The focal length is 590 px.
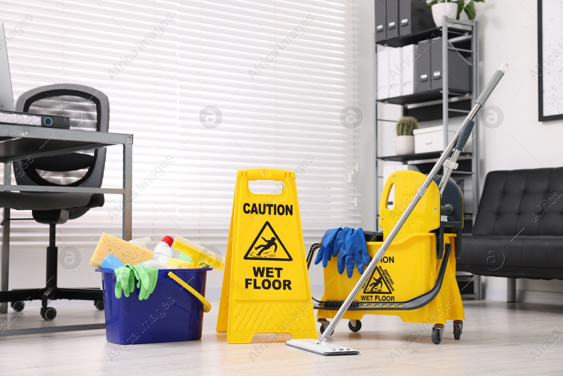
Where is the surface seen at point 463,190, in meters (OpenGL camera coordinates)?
(1.16, -0.02, -3.76)

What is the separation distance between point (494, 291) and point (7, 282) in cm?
274

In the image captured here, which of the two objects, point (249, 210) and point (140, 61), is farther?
point (140, 61)

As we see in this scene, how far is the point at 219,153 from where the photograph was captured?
3799 millimetres

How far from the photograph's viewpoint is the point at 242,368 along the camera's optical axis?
154cm

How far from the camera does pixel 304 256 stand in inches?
81.4

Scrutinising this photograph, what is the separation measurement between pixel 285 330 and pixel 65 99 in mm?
1732

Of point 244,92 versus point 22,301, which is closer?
point 22,301

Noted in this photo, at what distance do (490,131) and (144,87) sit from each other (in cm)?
216

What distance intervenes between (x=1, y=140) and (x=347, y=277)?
1338 millimetres

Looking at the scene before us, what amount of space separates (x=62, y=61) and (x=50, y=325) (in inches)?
63.3

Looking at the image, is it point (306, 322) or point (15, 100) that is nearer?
point (306, 322)

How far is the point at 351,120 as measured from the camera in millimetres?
4391

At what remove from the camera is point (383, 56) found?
3.95m

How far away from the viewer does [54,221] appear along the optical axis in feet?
8.80

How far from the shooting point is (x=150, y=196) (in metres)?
3.53

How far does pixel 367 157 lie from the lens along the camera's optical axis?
175 inches

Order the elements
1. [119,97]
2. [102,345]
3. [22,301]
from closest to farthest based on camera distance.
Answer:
[102,345] → [22,301] → [119,97]

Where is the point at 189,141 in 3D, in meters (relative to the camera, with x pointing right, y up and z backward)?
(-0.57, 0.29, -3.69)

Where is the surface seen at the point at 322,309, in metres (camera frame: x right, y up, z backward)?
(0.15, -0.44, -2.16)

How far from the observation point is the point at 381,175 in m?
4.42

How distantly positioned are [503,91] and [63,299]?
2.78 m

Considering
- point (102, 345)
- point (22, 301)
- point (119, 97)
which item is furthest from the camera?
point (119, 97)
